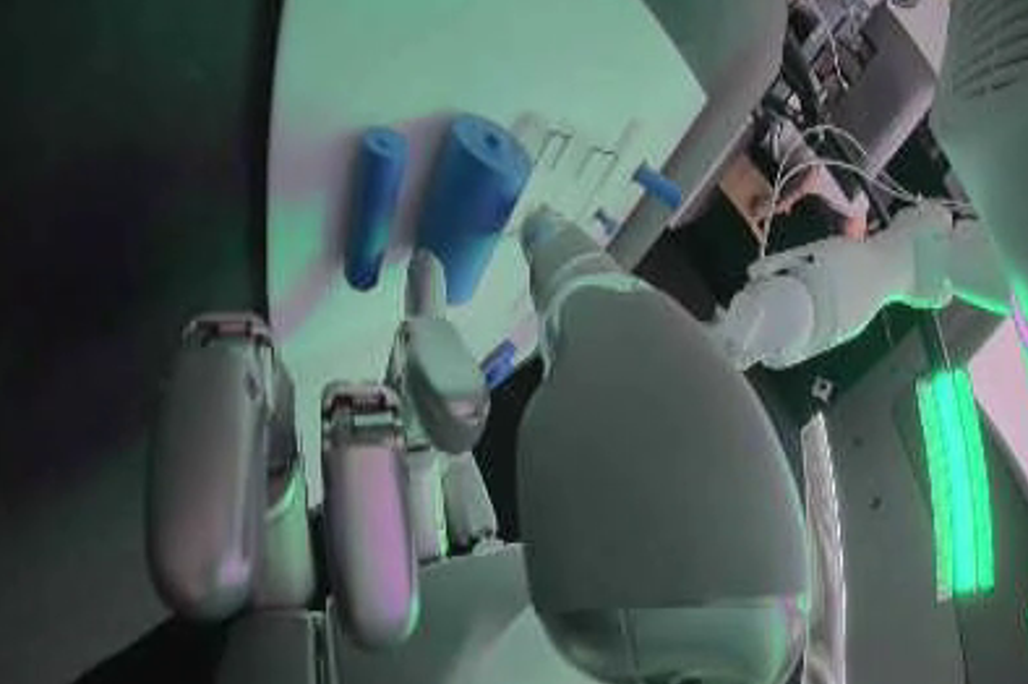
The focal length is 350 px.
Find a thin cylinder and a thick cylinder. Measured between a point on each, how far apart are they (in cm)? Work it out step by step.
Thin cylinder: pixel (374, 207), depth ≈ 10.1 cm
Thick cylinder: pixel (473, 189), depth ≈ 11.3 cm
Difference in the image plane ≈ 3.1 cm
Depth difference = 11.3 − 10.1 = 1.2 cm
Straight-line distance = √(difference in the image plane² + depth difference²) = √(3.1² + 1.2²) = 3.3 cm
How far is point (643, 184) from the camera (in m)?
0.270
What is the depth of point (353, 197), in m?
0.109
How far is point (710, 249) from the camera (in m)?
2.090
